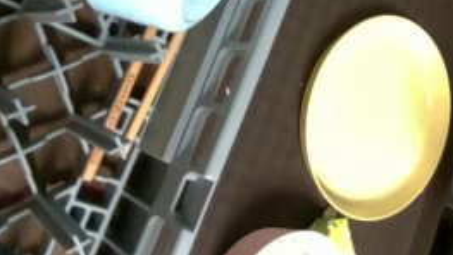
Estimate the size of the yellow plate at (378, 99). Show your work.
Physical size ~ 18.2 cm
Edge pixels: (376, 18), (376, 219)
Apparent size = 219 - 18 = 201 px
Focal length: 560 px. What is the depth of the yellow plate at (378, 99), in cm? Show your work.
Depth = focal length * physical size / apparent size = 560 * 18.2 / 201 = 50.7 cm
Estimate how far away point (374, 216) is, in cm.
50.3
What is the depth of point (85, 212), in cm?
36.2
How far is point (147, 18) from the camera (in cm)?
29.2
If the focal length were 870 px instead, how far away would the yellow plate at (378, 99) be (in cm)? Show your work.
Depth = focal length * physical size / apparent size = 870 * 18.2 / 201 = 78.8 cm
